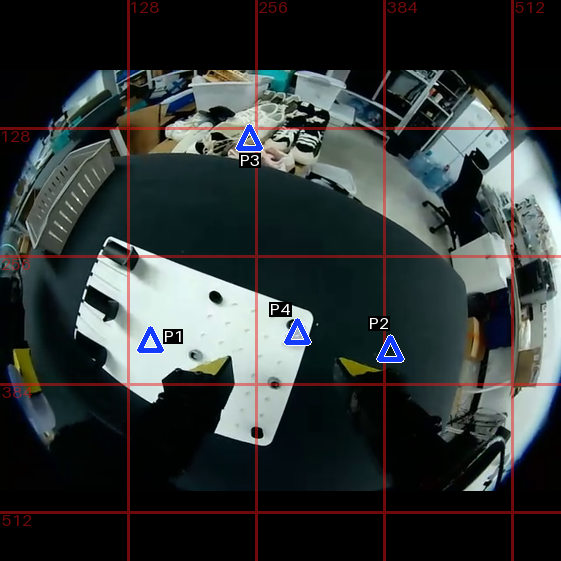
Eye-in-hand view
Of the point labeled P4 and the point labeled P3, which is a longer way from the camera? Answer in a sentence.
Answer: The point labeled P3 sits farther back.
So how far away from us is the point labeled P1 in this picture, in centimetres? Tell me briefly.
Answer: Somewhere near 15.2 cm.
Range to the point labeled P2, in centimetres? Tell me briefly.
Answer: 20.6 cm from the camera.
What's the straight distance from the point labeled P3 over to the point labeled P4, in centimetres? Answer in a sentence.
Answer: The distance is about 71.8 cm.
